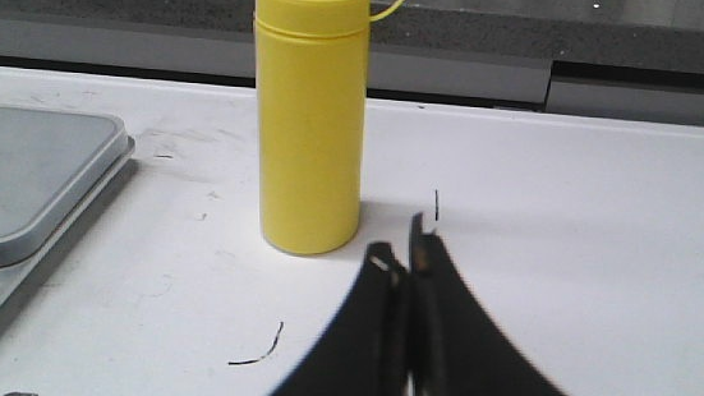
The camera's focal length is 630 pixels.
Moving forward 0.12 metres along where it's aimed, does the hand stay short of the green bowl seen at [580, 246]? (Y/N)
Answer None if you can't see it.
None
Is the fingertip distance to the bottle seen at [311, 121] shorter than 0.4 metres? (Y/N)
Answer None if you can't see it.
Y
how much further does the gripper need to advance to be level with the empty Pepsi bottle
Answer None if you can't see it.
None
